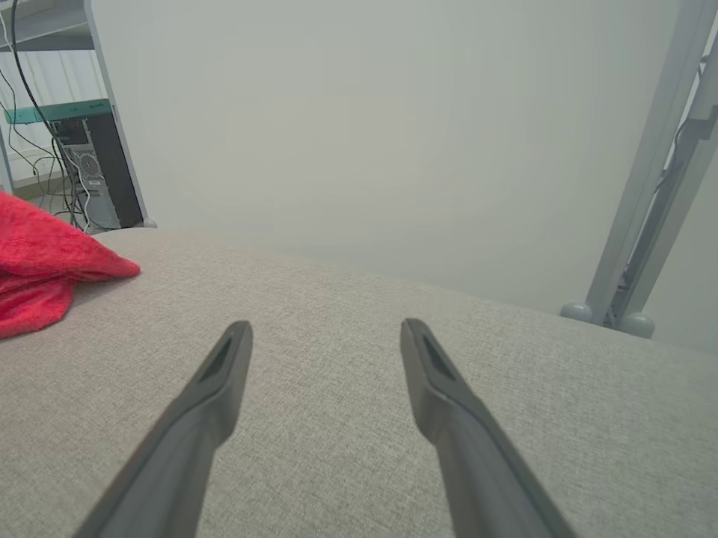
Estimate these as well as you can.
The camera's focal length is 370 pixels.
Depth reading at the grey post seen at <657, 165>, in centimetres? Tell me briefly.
45.8 centimetres.
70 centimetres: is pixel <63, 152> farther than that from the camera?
Yes
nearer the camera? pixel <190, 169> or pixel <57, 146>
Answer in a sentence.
Pretty sure it's pixel <190, 169>.
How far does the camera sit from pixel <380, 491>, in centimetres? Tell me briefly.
Somewhere near 14.8 centimetres.
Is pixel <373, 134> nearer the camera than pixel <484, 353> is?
No
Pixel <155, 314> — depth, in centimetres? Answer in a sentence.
The depth is 27.0 centimetres.
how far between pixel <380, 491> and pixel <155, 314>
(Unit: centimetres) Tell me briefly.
Approximately 21.3 centimetres.
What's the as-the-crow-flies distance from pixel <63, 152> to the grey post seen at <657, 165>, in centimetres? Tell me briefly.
~183.7 centimetres
